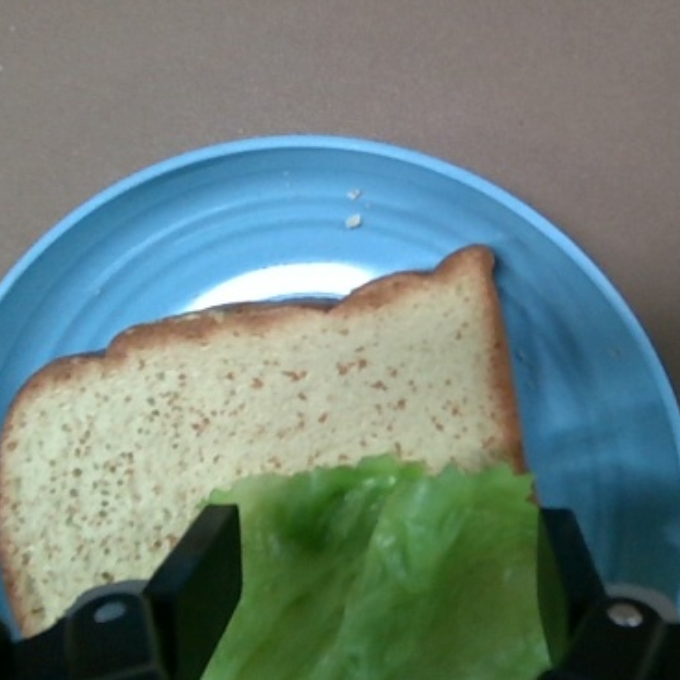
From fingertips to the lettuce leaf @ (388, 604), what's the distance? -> 0.6in
